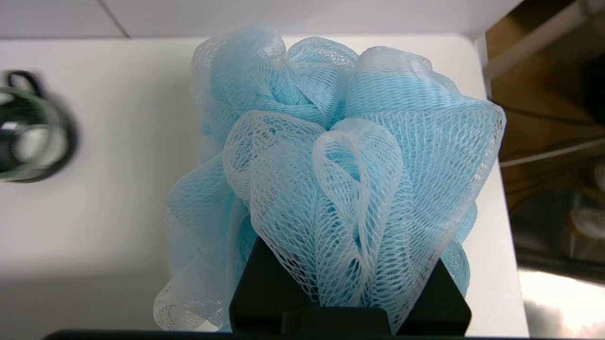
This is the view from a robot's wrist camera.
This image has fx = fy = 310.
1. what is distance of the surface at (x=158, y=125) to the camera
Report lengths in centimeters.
32.6 cm
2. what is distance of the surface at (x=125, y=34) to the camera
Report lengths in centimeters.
32.4 cm
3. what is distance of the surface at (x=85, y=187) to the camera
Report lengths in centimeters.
30.1 cm
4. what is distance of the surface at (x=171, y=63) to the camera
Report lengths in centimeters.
34.0 cm
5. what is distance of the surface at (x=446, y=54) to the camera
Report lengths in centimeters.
39.9 cm
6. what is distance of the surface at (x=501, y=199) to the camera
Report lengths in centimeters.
37.2 cm
